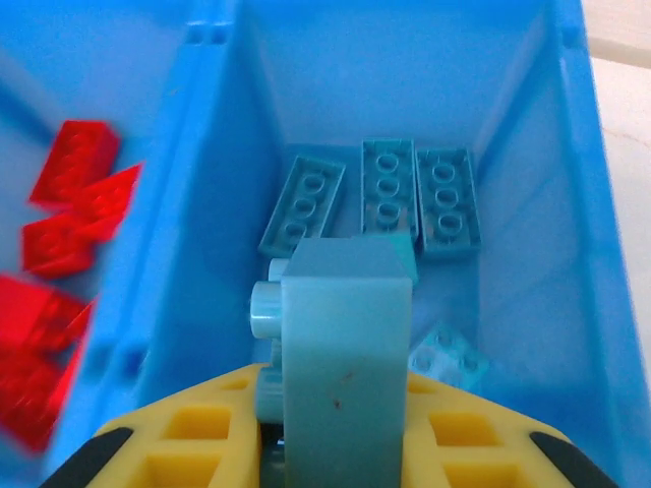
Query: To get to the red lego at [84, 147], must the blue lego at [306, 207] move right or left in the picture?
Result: left
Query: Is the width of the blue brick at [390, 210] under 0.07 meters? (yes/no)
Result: yes
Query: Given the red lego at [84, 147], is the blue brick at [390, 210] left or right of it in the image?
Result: right
